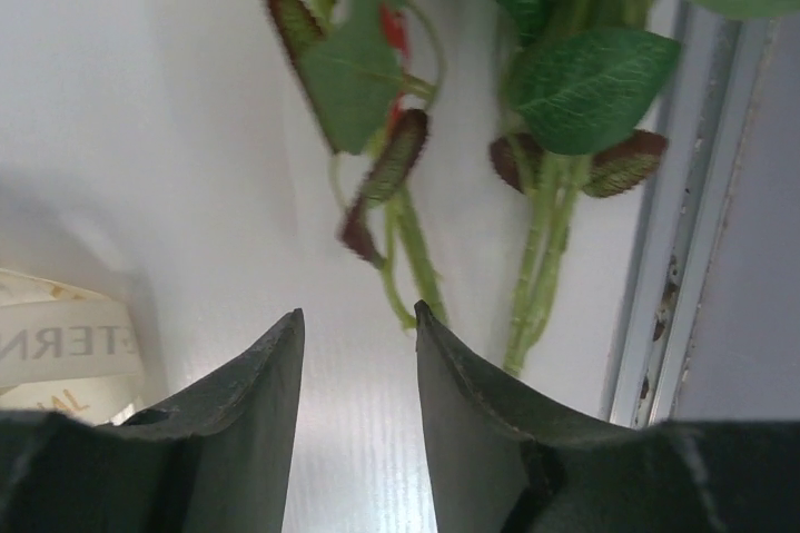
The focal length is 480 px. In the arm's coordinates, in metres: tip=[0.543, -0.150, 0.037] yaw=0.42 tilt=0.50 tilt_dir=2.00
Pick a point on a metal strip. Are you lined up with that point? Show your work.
Metal strip: at (677, 352)
Going straight down, the gripper lands at: (360, 290)
Error right in the picture ≈ 0.122 m
Error up in the picture ≈ -0.028 m
Picture right, in the arm's axes = (cos(yaw), sin(yaw)) = (cos(0.42), sin(0.42)) = (0.913, 0.408)
Picture up, in the arm's axes = (-sin(yaw), cos(yaw)) = (-0.408, 0.913)
Move = error right · picture right + error up · picture up = 0.122 · (0.913, 0.408) + (-0.028) · (-0.408, 0.913) = (0.123, 0.024) m
Target = tip + move = (0.543, -0.150) + (0.123, 0.024) = (0.666, -0.126) m
Distance to move = √(0.123² + 0.024²) = 0.125 m
Lined up (within 0.02 m)? 0.125 ≥ 0.02, so no
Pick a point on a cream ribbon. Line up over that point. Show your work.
Cream ribbon: at (11, 341)
Going straight down, the gripper lands at: (360, 290)
Error right in the picture ≈ -0.104 m
Error up in the picture ≈ -0.003 m
Picture right, in the arm's axes = (cos(yaw), sin(yaw)) = (cos(0.42), sin(0.42)) = (0.913, 0.408)
Picture up, in the arm's axes = (-sin(yaw), cos(yaw)) = (-0.408, 0.913)
Move = error right · picture right + error up · picture up = -0.104 · (0.913, 0.408) + (-0.003) · (-0.408, 0.913) = (-0.094, -0.045) m
Target = tip + move = (0.543, -0.150) + (-0.094, -0.045) = (0.449, -0.195) m
Distance to move = √((-0.094)² + (-0.045)²) = 0.104 m
Lined up before the move (within 0.02 m)? 0.104 ≥ 0.02, so no
